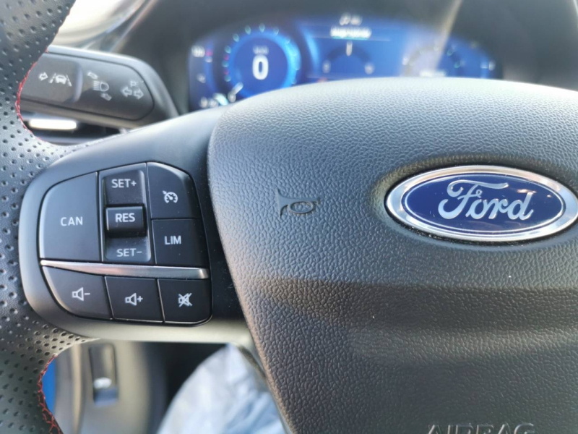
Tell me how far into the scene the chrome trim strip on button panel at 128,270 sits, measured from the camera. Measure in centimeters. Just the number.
33.4
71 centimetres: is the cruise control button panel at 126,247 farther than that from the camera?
No.
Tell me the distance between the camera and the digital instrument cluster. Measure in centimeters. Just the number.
62.5
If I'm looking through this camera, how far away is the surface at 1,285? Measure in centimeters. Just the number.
33.3
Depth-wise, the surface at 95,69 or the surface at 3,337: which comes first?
surface at 3,337
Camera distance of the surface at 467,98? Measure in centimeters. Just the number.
35.6
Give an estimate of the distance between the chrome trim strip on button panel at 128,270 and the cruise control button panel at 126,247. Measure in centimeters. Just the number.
1.1
